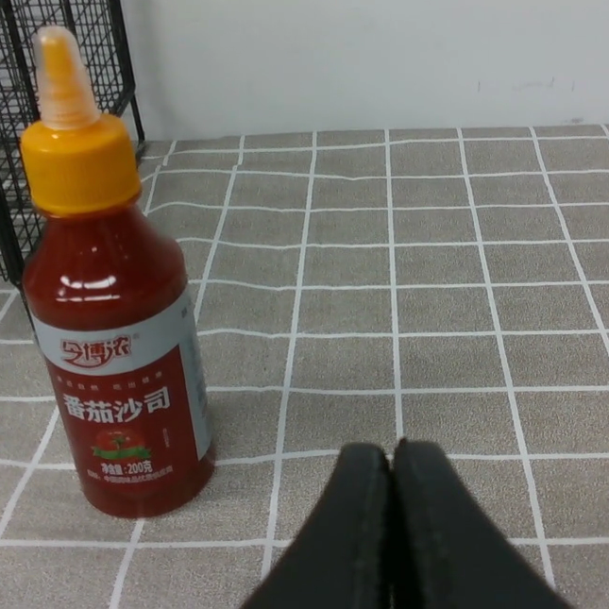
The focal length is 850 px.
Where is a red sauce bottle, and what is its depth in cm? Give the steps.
Pixel: (107, 298)
Endpoints: (23, 290), (180, 251)
Size in pixels = sqrt((180 - 23)^2 + (290 - 251)^2) = 162 px
True size: about 5.1 cm
Depth = focal length * true size / size in pixels = 850 * 5.1 / 162 = 26.8 cm
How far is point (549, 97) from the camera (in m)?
0.583
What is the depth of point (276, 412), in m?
0.369
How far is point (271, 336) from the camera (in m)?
0.411
